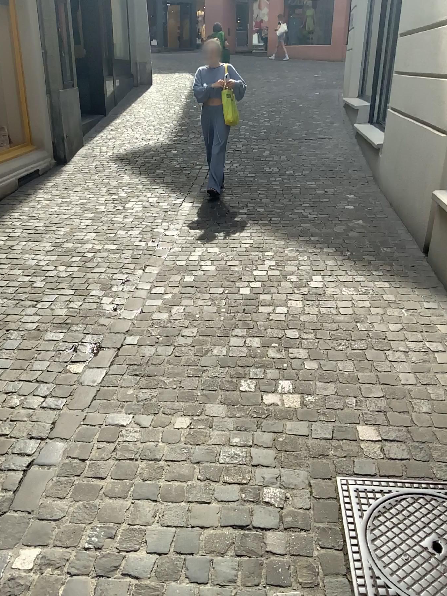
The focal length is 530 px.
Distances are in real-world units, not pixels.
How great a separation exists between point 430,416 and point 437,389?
23 cm

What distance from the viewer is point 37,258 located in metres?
4.22

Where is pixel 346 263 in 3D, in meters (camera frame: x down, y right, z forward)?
(-0.27, 0.95, 4.06)

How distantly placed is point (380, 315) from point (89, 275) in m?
2.09

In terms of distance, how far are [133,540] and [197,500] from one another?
0.88 feet

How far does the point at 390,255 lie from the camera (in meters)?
4.20

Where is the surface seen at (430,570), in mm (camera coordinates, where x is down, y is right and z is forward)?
(871, 662, 1693)

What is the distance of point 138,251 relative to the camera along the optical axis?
14.4ft

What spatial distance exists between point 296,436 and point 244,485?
0.37 meters

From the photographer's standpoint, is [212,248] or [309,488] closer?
[309,488]

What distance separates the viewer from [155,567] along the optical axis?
5.55 feet

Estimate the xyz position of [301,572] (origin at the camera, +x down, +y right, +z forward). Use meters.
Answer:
(0.87, 0.25, 1.67)

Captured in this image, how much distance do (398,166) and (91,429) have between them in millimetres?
3914

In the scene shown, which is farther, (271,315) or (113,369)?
(271,315)

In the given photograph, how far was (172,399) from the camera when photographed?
2.53 meters

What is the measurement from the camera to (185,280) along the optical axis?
3.82 metres

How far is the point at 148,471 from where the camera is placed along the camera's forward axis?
2080 mm

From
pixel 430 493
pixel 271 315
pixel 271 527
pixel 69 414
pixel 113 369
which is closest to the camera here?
pixel 271 527

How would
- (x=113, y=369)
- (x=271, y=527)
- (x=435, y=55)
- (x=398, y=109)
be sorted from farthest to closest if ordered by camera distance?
(x=398, y=109)
(x=435, y=55)
(x=113, y=369)
(x=271, y=527)

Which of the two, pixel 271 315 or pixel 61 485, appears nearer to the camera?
pixel 61 485

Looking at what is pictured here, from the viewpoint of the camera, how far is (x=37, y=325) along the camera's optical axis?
3192 millimetres

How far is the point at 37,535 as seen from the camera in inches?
71.6

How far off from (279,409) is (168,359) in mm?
718
